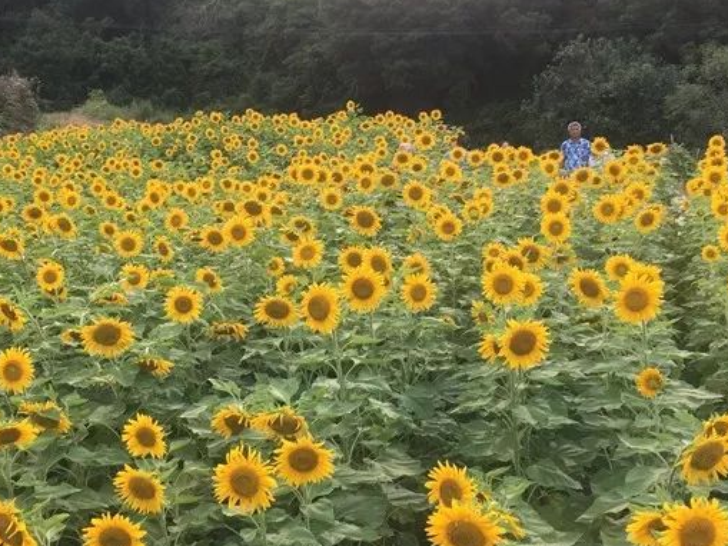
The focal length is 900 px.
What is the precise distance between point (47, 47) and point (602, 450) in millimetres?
46583

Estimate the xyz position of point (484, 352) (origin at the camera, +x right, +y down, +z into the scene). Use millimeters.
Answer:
(379, 251, 2872)

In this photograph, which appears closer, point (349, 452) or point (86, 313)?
point (349, 452)

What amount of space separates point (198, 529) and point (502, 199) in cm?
400

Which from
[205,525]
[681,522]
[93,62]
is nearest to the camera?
[681,522]

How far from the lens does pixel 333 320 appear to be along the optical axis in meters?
2.97

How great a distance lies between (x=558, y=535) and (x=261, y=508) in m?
0.75

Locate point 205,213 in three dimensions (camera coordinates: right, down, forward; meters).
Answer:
(-1.00, -0.37, 5.60)

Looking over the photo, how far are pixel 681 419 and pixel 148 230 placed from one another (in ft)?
11.6

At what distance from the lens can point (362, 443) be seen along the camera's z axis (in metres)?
2.82

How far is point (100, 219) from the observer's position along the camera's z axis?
5589 mm

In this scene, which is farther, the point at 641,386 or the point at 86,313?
the point at 86,313

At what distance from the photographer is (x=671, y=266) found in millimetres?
5543

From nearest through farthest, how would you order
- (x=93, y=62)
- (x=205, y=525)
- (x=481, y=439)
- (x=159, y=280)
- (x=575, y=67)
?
(x=205, y=525) < (x=481, y=439) < (x=159, y=280) < (x=575, y=67) < (x=93, y=62)

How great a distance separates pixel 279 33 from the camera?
4018cm

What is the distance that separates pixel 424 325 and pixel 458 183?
132 inches

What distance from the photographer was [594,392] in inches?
122

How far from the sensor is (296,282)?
3958 millimetres

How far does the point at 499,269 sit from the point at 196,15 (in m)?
46.5

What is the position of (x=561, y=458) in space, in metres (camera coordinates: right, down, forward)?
(0.64, 0.60, 2.95)

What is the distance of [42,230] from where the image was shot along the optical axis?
5081 mm

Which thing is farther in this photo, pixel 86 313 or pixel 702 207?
pixel 702 207

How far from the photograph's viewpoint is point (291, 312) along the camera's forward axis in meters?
3.24
